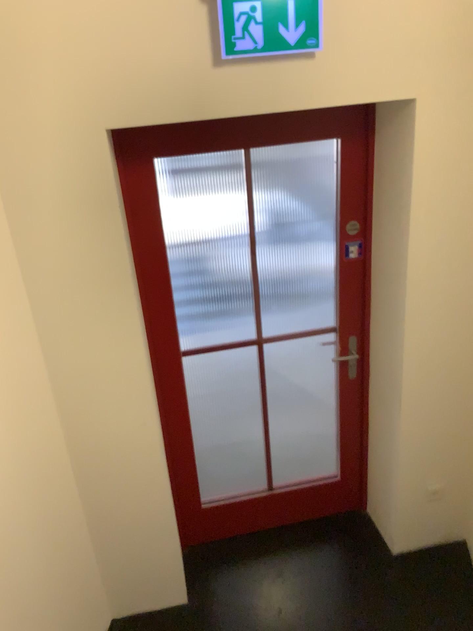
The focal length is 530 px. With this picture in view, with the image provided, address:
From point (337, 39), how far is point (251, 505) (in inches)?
86.2

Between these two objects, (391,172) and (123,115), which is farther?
(391,172)

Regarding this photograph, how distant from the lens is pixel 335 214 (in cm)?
229

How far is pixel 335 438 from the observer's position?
342 centimetres

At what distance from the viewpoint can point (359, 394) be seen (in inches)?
102

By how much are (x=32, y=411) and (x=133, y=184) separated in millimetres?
909

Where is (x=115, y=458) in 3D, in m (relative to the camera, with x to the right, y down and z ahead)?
(-0.48, 0.57, 2.11)

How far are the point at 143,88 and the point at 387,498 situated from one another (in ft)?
6.81

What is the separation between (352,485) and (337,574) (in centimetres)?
46

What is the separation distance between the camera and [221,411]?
3.83 metres

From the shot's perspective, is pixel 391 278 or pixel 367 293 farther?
pixel 367 293

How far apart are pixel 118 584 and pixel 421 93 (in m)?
2.32

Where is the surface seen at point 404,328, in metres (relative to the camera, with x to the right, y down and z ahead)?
(0.67, 0.06, 2.14)

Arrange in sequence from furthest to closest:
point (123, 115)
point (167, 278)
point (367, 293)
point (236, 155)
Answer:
point (367, 293), point (167, 278), point (236, 155), point (123, 115)

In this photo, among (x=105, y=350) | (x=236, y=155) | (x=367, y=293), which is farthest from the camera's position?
(x=367, y=293)

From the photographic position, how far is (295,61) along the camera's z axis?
1.67 m

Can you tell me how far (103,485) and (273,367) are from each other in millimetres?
1794

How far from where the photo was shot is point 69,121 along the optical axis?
1.61 meters

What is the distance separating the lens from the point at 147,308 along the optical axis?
2.23 m

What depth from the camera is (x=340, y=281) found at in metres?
2.37

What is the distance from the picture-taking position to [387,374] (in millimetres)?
2348

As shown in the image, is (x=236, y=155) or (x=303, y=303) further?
(x=303, y=303)

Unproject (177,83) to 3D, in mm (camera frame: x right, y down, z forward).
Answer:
(-184, -702, 1626)
